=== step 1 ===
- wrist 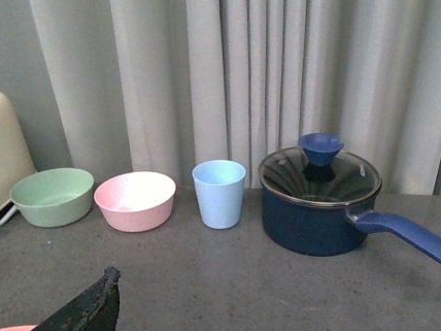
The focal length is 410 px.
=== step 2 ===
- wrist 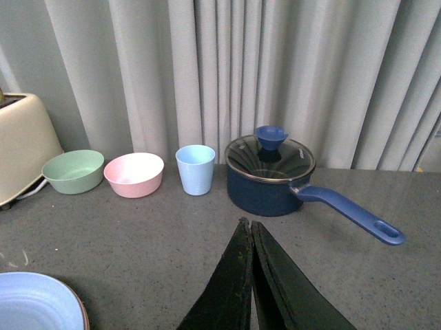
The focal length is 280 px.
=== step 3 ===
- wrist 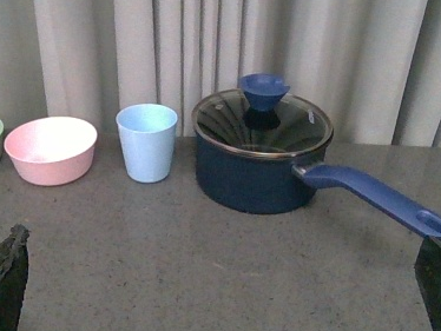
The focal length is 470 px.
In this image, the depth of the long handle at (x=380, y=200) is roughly 17.6 in.
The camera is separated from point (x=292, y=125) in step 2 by 24.4 in.
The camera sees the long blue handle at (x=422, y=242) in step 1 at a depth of 16.4 in.
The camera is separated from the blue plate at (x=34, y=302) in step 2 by 13.2 in.
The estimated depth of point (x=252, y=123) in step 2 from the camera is 23.7 in.
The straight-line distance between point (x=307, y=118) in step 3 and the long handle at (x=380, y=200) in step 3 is 6.9 in.
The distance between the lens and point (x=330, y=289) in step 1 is 19.0 in.
